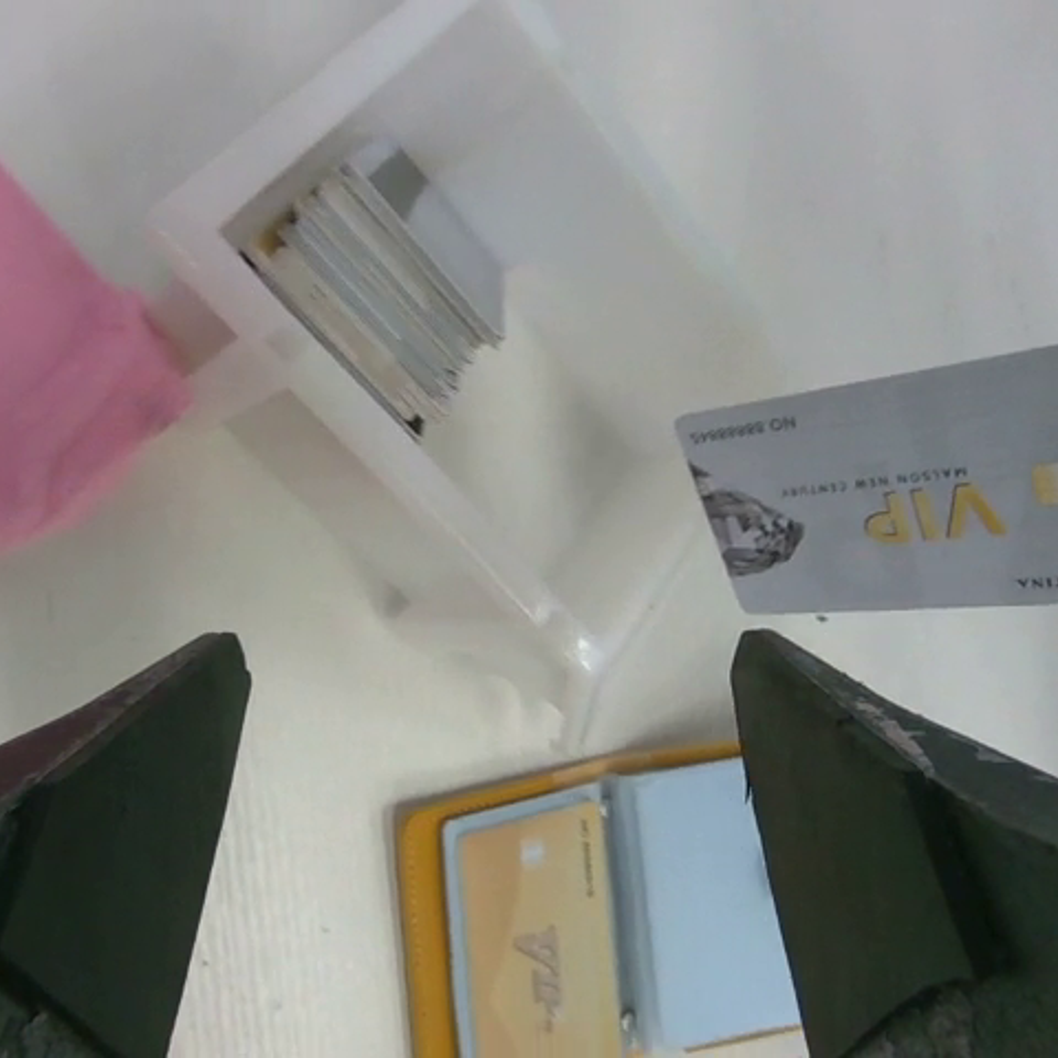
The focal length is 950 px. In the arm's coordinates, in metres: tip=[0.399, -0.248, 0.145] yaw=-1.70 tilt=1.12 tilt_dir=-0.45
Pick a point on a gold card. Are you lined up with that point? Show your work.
Gold card: at (534, 860)
Where the gripper would land if lowered straight down: (232, 659)
Offset right in the picture ~ 0.096 m
Offset up in the picture ~ -0.062 m
Picture right, in the arm's axes = (cos(yaw), sin(yaw)) = (cos(-1.70), sin(-1.70)) = (-0.129, -0.992)
Picture up, in the arm's axes = (-sin(yaw), cos(yaw)) = (0.992, -0.129)
Move = offset right * picture right + offset up * picture up = 0.096 * (-0.129, -0.992) + (-0.062) * (0.992, -0.129) = (-0.074, -0.087) m
New position = tip + move = (0.399, -0.248) + (-0.074, -0.087) = (0.325, -0.335) m
Length of the move = sqrt((-0.074)**2 + (-0.087)**2) = 0.114 m
Lined up (within 0.02 m)? 0.114 >= 0.02, so no
